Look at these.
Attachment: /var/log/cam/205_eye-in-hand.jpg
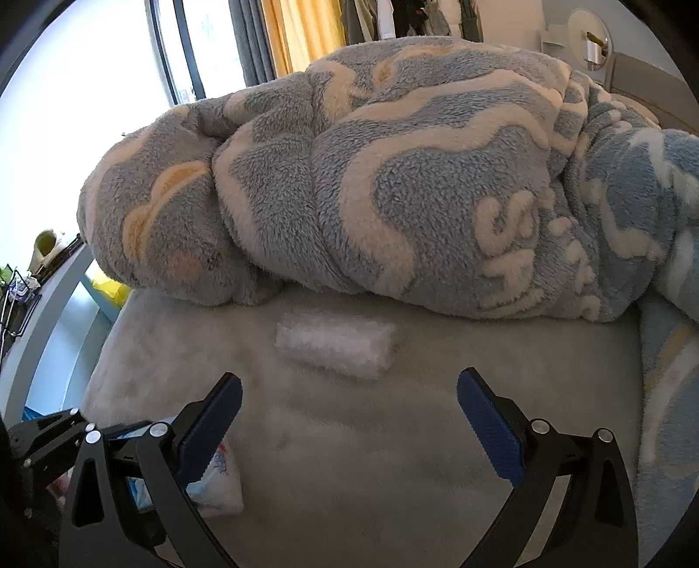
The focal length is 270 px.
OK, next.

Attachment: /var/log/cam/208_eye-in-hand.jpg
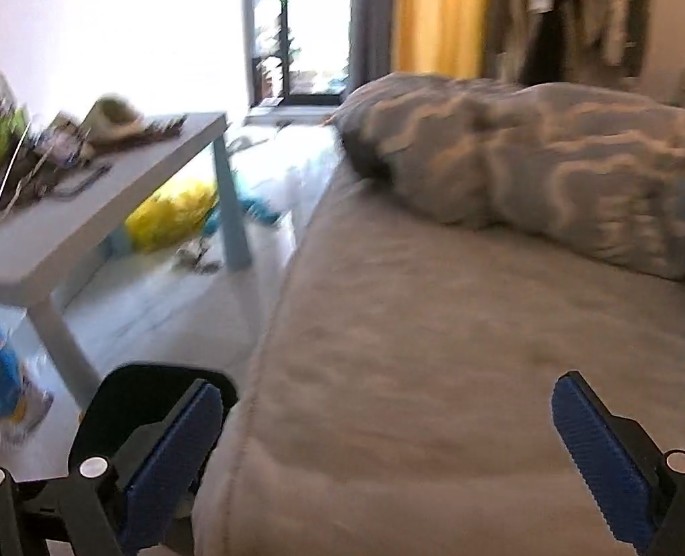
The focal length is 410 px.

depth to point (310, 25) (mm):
2130
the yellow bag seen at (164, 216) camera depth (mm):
1255
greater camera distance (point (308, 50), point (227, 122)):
point (308, 50)
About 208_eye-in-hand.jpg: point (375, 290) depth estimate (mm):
391
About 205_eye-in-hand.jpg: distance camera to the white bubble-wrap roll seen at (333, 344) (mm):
138
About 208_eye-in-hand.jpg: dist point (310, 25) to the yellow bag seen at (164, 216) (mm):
1608
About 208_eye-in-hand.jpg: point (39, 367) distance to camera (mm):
869
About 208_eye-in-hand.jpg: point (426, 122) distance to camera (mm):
443
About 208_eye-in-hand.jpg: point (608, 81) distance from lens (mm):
1655
